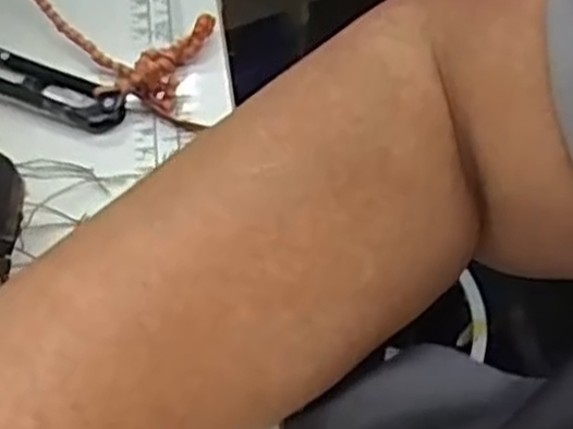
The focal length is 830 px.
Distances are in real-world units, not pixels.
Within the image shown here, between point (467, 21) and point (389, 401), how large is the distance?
281 mm

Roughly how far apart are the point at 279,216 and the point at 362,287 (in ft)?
0.111

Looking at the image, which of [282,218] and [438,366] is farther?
[438,366]

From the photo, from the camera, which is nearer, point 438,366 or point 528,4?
point 528,4

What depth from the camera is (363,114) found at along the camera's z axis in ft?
0.811

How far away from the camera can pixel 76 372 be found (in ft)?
0.721

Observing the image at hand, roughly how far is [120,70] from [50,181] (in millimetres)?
61

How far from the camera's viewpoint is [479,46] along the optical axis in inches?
9.87

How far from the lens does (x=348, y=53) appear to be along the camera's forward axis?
0.848 feet

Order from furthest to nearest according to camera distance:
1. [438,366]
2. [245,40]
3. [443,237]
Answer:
[245,40], [438,366], [443,237]

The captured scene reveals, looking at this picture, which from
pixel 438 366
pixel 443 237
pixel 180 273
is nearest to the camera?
pixel 180 273

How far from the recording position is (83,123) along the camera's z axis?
13.24 inches

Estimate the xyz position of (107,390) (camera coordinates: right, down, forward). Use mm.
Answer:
(-46, 45, 221)

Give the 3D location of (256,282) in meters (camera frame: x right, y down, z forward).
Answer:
(-0.008, 0.019, 0.237)

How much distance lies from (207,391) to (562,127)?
0.124 metres

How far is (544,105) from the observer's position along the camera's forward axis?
23.6cm

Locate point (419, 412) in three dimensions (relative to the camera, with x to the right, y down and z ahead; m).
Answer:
(0.077, 0.113, 0.476)

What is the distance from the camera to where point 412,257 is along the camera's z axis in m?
0.257

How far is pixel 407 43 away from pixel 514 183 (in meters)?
0.055

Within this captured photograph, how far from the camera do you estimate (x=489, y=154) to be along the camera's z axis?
0.251 m

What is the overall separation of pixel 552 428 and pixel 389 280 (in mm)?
207

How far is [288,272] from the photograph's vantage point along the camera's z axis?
23.9 cm

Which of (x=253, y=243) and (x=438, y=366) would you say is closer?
(x=253, y=243)
